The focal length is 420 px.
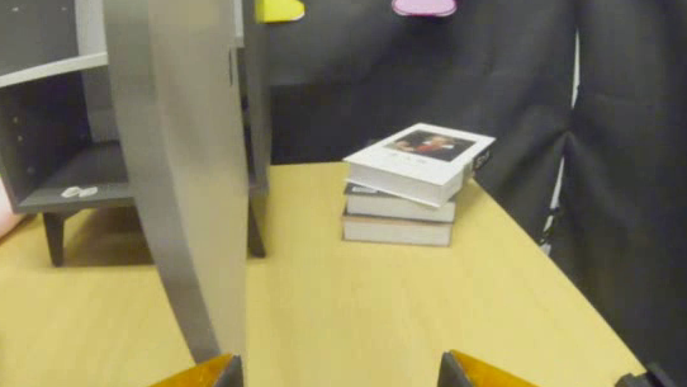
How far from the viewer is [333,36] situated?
753 mm

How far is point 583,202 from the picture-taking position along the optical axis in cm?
91.2

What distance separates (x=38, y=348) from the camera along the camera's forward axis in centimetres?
35.0

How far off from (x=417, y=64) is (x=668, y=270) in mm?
773

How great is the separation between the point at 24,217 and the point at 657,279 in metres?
1.368

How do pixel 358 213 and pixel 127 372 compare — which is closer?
pixel 127 372

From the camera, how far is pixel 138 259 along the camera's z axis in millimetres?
519

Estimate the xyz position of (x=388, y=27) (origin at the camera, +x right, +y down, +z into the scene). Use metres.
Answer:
(0.094, -0.386, 0.763)

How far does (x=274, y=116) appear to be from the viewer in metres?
0.787

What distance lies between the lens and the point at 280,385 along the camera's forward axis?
0.340 m

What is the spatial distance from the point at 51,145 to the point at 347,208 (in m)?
0.473

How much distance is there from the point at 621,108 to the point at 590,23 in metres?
0.246

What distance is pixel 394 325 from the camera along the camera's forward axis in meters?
0.413

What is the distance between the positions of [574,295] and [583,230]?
0.615 metres

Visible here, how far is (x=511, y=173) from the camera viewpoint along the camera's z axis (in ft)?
3.034

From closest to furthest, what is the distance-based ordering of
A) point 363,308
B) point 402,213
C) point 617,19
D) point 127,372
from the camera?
point 127,372
point 363,308
point 402,213
point 617,19

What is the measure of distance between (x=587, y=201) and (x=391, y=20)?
0.686m

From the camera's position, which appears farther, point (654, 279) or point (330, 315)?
point (654, 279)

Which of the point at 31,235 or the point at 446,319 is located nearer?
the point at 446,319

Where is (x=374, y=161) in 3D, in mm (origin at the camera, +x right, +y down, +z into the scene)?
(42, -49, 547)

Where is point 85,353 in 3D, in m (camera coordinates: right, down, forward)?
(-0.291, 0.203, 0.356)

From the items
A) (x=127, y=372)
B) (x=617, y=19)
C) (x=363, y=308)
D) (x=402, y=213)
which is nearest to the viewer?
(x=127, y=372)

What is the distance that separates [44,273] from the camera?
0.476 meters
